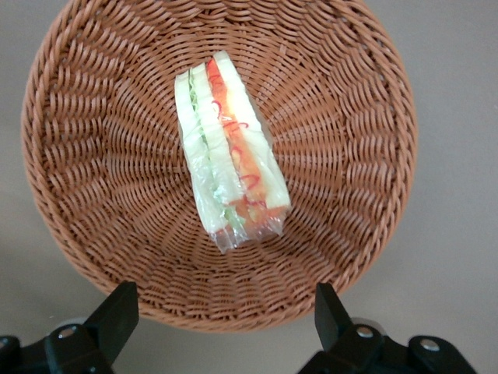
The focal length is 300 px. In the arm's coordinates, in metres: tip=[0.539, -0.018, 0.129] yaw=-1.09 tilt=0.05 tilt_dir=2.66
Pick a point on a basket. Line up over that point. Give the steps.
Basket: at (319, 64)
Where the gripper would land: (242, 219)
Offset right in the image ≈ 0.065 m
Offset up in the image ≈ 0.136 m
Image right, in the arm's axes = (cos(yaw), sin(yaw)) = (cos(-1.09), sin(-1.09)) = (0.462, -0.887)
Image up, in the arm's axes = (-sin(yaw), cos(yaw)) = (0.887, 0.462)
Move = offset right × image right + offset up × image up = 0.065 × (0.462, -0.887) + 0.136 × (0.887, 0.462) = (0.151, 0.005) m
Target = tip + move = (0.539, -0.018) + (0.151, 0.005) = (0.690, -0.013) m
Length of the move = √(0.151² + 0.005²) = 0.151 m
Lined up before the move (within 0.02 m)? 0.151 ≥ 0.02, so no
